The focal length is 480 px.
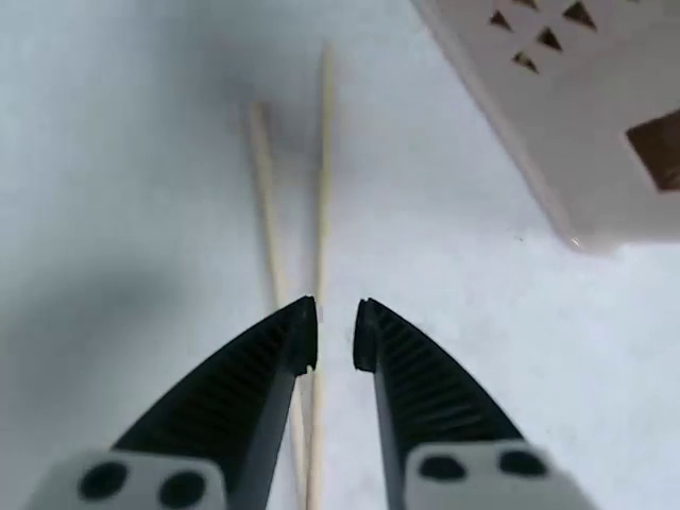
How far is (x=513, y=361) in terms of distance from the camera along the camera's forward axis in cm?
20.8

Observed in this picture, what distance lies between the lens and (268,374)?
103 mm

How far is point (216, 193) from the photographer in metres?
0.191

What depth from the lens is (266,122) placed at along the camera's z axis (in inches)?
7.65

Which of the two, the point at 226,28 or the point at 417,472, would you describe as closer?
the point at 417,472

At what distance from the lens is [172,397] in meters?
0.094

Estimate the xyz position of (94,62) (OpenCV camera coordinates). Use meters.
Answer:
(-0.091, -0.071, 0.184)

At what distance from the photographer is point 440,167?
0.205 meters

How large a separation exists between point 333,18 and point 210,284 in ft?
0.392

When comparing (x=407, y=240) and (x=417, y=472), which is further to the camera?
(x=407, y=240)

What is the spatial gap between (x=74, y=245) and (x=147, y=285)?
3.0 cm

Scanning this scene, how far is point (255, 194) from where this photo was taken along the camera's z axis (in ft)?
0.633

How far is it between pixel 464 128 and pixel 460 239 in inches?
1.88

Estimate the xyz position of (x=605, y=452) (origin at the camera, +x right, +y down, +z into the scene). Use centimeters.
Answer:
(12.0, 9.0, 21.4)

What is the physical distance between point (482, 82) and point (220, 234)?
123 mm

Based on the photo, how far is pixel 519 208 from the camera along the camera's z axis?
21.0 cm

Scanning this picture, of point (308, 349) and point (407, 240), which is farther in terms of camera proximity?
point (407, 240)

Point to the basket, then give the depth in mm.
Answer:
(595,107), 154 mm
